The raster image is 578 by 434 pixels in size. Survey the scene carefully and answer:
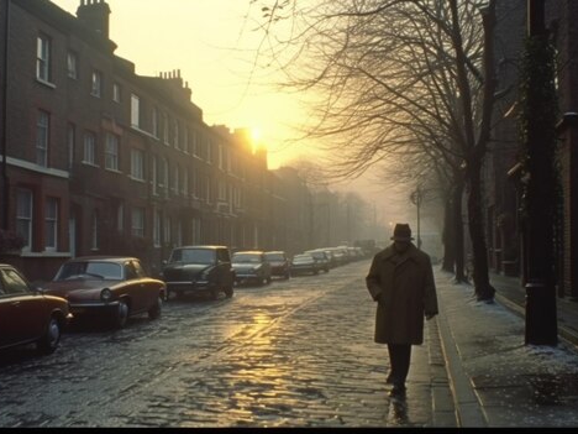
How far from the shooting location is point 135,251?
109 ft

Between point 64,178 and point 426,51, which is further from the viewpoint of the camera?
point 64,178

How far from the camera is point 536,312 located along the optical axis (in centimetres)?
1033

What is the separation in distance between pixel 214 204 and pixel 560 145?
33.9 metres

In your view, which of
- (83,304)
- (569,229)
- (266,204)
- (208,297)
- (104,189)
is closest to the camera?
(83,304)

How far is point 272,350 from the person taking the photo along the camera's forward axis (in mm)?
11903

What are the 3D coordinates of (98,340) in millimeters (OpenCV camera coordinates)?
(-3537, 2290, 13550)

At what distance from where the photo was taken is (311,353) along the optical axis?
1165 centimetres

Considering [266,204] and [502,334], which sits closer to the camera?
[502,334]

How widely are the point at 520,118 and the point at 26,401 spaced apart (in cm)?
802

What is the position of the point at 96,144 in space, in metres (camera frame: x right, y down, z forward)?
(-8.19, -3.11, 31.17)

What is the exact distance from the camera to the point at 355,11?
49.7 feet

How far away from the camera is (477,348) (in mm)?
11127

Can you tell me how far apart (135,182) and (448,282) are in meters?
15.7

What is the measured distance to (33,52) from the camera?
24.9 meters

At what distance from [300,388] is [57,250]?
65.8 ft

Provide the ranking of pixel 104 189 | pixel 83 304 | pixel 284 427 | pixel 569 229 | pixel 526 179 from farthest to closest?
pixel 104 189 → pixel 569 229 → pixel 83 304 → pixel 526 179 → pixel 284 427

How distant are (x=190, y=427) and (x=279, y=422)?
32.6 inches

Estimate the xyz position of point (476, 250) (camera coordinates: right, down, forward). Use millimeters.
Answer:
(4959, 885, 19656)

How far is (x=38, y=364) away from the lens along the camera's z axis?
35.0ft

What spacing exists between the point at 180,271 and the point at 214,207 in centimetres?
2686

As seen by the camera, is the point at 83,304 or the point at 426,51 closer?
the point at 83,304

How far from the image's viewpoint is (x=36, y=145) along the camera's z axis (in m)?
25.2
